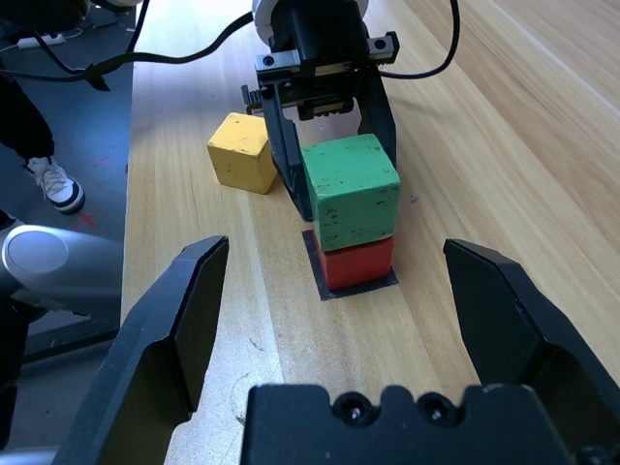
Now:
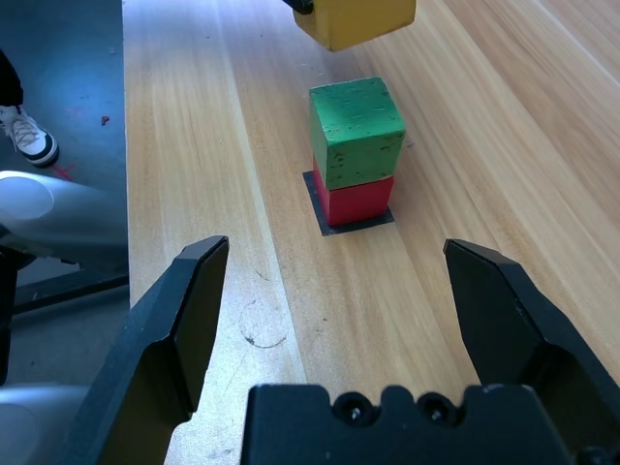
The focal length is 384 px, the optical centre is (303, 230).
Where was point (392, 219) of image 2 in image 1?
[396, 281]
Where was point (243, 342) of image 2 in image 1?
[233, 422]
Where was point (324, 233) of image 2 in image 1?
[322, 298]
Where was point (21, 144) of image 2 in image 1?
[50, 193]
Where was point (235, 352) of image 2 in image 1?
[225, 433]
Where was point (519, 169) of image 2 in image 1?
[533, 222]
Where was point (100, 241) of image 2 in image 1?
[110, 294]
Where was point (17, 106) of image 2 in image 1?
[49, 157]
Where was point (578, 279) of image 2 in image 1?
[608, 349]
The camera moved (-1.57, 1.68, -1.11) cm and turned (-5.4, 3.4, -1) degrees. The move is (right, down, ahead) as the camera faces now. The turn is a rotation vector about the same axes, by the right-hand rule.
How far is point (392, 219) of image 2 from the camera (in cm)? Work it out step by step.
In image 1: (396, 281)
Lens distortion: small
Without the rotation = (396, 281) rotated by (5.4, -3.4, 1) degrees = (371, 245)
Shift in y = 245 - 219 = 26 px
Pixels from centre = 245 - 230 = 15 px
Depth = (focal length * move down - pixels from centre * move ahead) / shift = (384 * 1.68 - 15 * (-1.11)) / 26 = (645.12 - (-16.65)) / 26 = 661.77 / 26 = 25.5 cm
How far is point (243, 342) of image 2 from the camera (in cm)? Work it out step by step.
In image 1: (233, 422)
Lens distortion: small
Without the rotation = (233, 422) rotated by (5.4, -3.4, 1) degrees = (210, 379)
Shift in y = 379 - 342 = 37 px
Pixels from centre = 379 - 230 = 149 px
Depth = (focal length * move down - pixels from centre * move ahead) / shift = (384 * 1.68 - 149 * (-1.11)) / 37 = (645.12 - (-165.39)) / 37 = 810.51 / 37 = 21.9 cm
